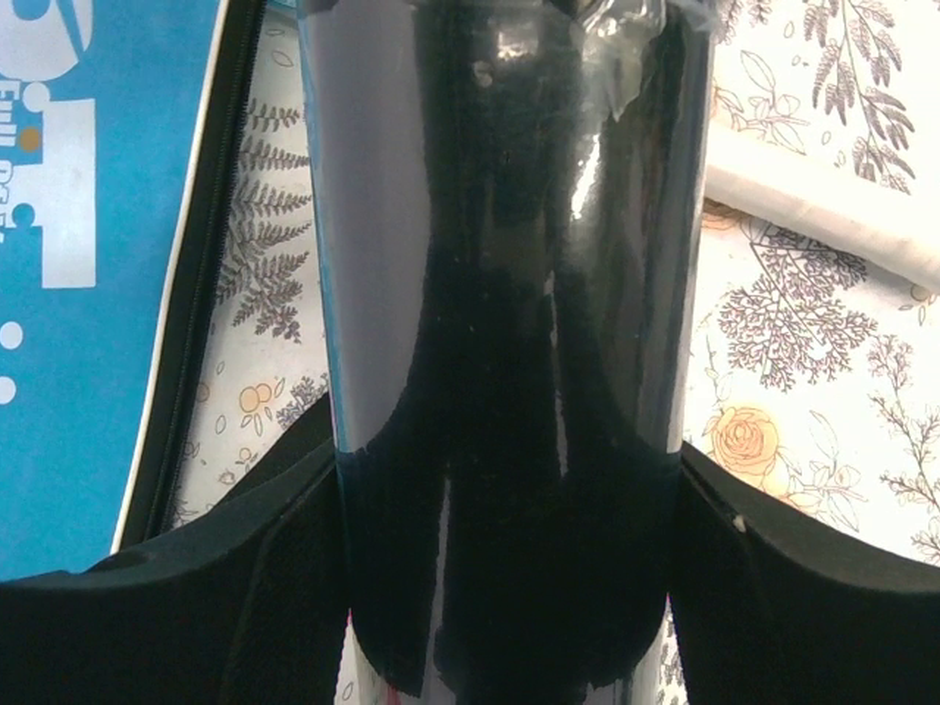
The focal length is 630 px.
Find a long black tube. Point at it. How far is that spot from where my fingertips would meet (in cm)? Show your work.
Where the fingertips would meet: pixel (513, 438), depth ≈ 14.9 cm
Long black tube: pixel (508, 199), depth ≈ 7.9 cm
Forward = object depth - fingertip depth = 7.9 - 14.9 = -7.0 cm
Right of the fingertips ≈ 0.0 cm
Down from the fingertips ≈ -3.9 cm
Distance = √(forward² + right² + down²) = √((-7.0)² + 0.0² + (-3.9)²) = 8.0 cm
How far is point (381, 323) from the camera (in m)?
0.09
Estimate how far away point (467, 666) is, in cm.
10.5
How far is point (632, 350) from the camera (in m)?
0.09
